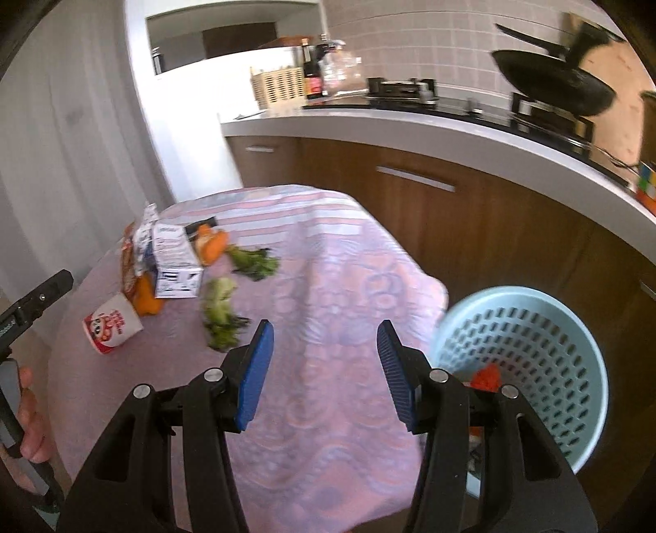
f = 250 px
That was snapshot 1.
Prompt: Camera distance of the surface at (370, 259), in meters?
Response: ~0.279 metres

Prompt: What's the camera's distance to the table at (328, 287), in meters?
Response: ~0.252 metres

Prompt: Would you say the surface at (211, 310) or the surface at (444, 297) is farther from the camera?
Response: The surface at (444, 297)

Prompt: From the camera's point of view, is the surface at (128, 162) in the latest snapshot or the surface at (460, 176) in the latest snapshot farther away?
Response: The surface at (128, 162) in the latest snapshot

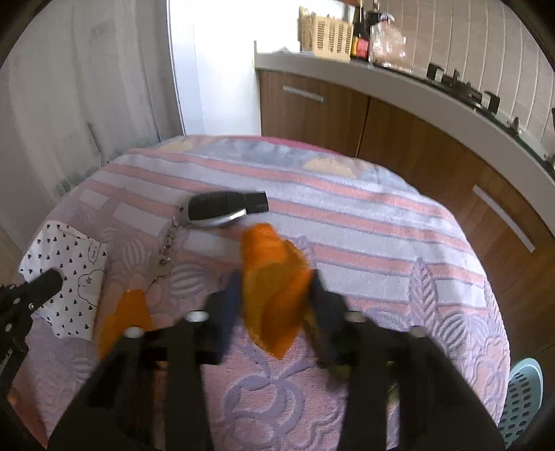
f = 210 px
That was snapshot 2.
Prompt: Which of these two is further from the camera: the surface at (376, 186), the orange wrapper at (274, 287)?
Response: The surface at (376, 186)

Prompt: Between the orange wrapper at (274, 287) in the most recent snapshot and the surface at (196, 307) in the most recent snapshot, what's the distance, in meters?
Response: ~0.058 metres

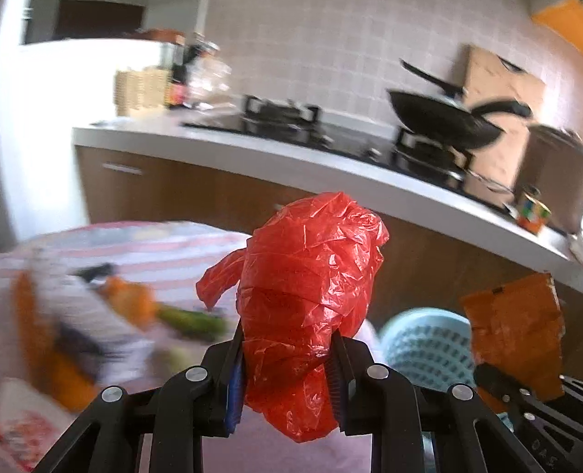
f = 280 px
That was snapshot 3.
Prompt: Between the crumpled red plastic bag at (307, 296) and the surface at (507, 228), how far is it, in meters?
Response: ~0.449 metres

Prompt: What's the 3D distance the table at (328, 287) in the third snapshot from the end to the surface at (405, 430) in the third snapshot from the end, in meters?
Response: ~0.152 metres

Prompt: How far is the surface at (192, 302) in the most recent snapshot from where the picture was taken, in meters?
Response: ~0.293 metres

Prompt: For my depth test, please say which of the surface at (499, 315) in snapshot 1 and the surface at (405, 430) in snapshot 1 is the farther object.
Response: The surface at (499, 315) in snapshot 1

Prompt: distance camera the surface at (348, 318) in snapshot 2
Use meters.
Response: ~0.076 metres

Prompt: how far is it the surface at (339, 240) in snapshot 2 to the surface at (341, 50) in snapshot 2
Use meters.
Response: ~0.708 metres

